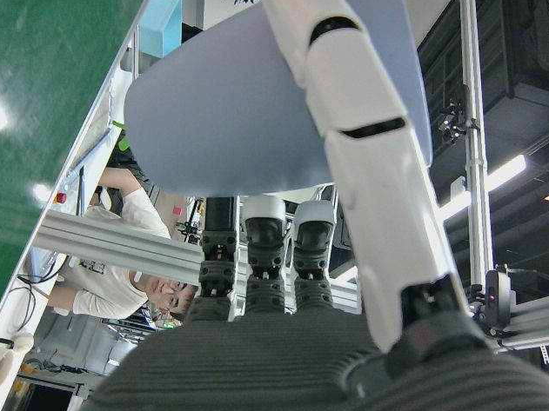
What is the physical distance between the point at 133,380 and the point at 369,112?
0.234 ft

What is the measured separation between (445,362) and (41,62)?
43.6cm

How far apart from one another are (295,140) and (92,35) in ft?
1.44

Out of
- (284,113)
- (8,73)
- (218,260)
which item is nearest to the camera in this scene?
(284,113)

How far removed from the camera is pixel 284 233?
20.5cm

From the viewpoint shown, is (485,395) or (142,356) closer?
(485,395)

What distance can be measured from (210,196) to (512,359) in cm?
12.9

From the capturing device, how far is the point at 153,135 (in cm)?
14.9

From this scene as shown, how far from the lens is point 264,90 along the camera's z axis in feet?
0.41

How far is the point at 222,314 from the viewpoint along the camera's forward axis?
6.93 inches

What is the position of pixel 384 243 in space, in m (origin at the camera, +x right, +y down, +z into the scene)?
(0.020, 0.007, 0.075)

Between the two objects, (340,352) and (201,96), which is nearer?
(340,352)

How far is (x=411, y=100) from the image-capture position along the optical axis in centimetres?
11.4

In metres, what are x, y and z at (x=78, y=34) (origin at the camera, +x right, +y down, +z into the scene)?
(-0.213, -0.187, 0.440)

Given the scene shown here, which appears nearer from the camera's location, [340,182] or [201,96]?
[340,182]

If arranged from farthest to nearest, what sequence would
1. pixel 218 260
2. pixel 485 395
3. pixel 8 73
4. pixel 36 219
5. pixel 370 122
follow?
1. pixel 36 219
2. pixel 8 73
3. pixel 218 260
4. pixel 370 122
5. pixel 485 395

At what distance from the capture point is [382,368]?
0.07m

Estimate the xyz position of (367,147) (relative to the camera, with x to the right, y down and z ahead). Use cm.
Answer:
(1.8, -1.1, 7.7)

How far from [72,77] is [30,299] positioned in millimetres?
908

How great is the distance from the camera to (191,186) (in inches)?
6.35

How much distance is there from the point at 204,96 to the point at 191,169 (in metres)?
0.03

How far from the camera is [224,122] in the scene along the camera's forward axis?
0.437 ft

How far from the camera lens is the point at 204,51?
132 mm
